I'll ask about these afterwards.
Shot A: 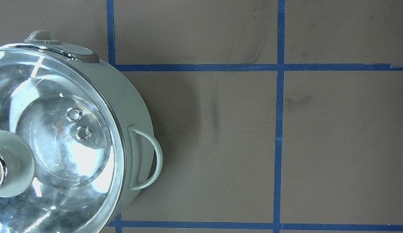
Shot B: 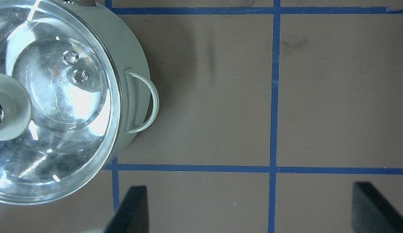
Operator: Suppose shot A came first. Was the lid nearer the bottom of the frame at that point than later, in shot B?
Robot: yes
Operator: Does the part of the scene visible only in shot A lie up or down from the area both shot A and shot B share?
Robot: up
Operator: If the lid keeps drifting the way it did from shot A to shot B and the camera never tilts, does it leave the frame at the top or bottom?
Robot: top
